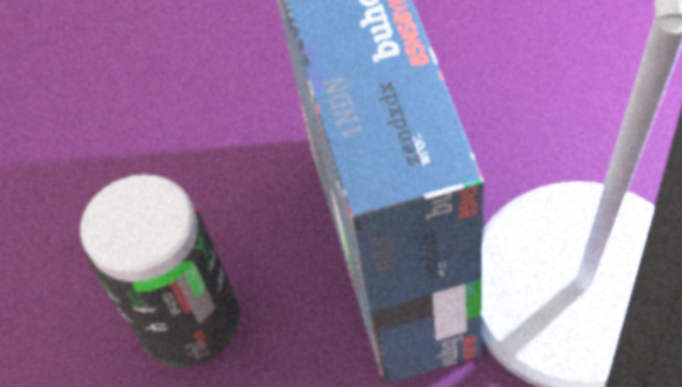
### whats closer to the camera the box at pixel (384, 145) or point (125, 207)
In this photo, of the box at pixel (384, 145) and point (125, 207), the one closer to the camera is the box at pixel (384, 145).

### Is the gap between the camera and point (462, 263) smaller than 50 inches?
yes

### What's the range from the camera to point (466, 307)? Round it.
The camera is separated from point (466, 307) by 24 inches.

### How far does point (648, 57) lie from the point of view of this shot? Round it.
The z-distance from the camera to point (648, 57) is 15 inches.

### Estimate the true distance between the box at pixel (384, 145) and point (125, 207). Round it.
The distance of the box at pixel (384, 145) from point (125, 207) is about 6 inches.

